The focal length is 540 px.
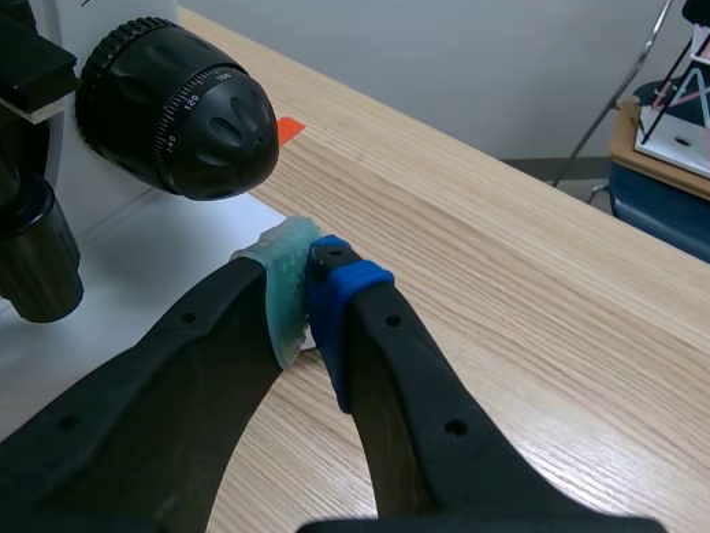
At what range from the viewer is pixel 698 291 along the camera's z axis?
1.113ft

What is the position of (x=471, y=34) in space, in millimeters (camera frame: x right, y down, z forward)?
(259, -518, 1170)

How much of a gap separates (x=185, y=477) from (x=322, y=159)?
12.19 inches

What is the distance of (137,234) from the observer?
0.23m

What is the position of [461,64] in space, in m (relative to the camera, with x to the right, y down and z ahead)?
(0.249, -0.472, 1.229)

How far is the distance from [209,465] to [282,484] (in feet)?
0.51

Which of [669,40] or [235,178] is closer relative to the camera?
[235,178]

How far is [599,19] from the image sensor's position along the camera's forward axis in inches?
43.24

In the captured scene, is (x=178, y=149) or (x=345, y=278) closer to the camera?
(x=345, y=278)

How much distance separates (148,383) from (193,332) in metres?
0.01

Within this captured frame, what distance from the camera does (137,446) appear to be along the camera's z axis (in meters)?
0.07

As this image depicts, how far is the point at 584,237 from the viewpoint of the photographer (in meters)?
0.36

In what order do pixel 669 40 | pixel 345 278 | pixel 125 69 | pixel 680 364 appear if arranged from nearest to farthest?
pixel 345 278 < pixel 125 69 < pixel 680 364 < pixel 669 40

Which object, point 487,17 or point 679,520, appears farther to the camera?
point 487,17

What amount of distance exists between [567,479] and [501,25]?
3.663 feet

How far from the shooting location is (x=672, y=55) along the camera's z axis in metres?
1.09

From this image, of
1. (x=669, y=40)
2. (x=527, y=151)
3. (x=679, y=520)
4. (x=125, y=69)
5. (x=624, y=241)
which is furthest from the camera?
(x=527, y=151)

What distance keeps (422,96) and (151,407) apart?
1298 mm

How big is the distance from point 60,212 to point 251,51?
1.099 feet

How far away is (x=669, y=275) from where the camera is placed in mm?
345

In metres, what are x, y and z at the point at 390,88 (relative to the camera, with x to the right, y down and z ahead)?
(0.083, -0.418, 1.237)

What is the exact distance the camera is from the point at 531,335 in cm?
30.3

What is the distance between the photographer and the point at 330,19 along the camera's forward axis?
102.3cm
